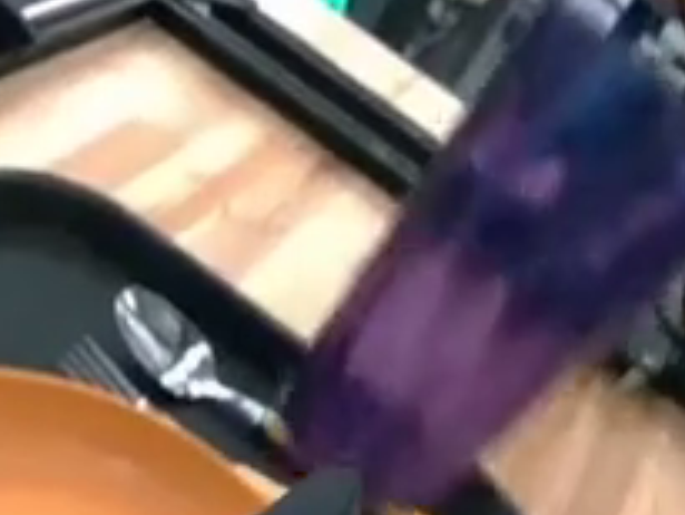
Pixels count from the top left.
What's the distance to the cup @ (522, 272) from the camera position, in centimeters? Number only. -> 30.8
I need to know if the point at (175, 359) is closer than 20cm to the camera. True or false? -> false
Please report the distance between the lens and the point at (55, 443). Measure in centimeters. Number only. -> 46.3
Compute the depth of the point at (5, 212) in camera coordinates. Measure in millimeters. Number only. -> 568
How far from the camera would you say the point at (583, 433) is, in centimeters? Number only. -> 66.0
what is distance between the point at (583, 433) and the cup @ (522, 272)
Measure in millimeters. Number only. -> 380
